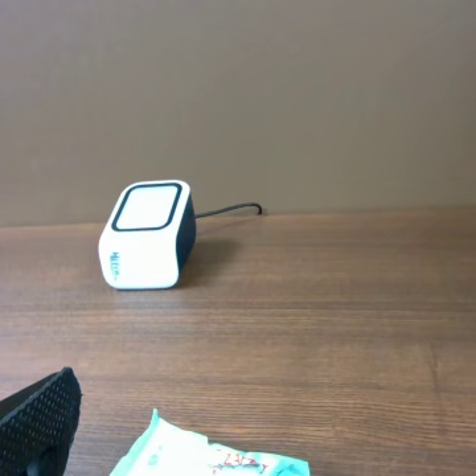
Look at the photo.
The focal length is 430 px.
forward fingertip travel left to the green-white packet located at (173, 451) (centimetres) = 11
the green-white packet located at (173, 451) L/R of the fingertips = left
